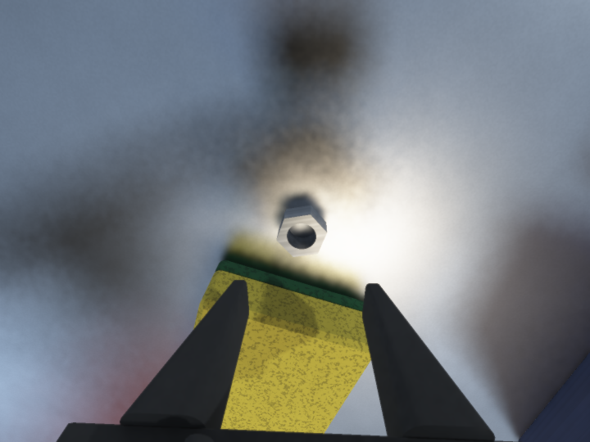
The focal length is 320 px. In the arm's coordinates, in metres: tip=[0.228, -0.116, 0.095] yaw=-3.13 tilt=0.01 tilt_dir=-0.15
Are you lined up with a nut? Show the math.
Nut: at (301, 242)
Where the gripper would land: (307, 248)
Offset right in the image ≈ -0.002 m
Offset up in the image ≈ 0.004 m
Image right, in the arm's axes = (cos(yaw), sin(yaw)) = (cos(-3.13), sin(-3.13)) = (-1.000, -0.012)
Image up, in the arm's axes = (-sin(yaw), cos(yaw)) = (0.012, -1.000)
Move = offset right × image right + offset up × image up = -0.002 × (-1.000, -0.012) + 0.004 × (0.012, -1.000) = (0.002, -0.004) m
New position = tip + move = (0.228, -0.116) + (0.002, -0.004) = (0.230, -0.120) m
Length of the move = √(0.002² + (-0.004)²) = 0.004 m
Lined up (within 0.02 m)? 0.004 < 0.02, so yes
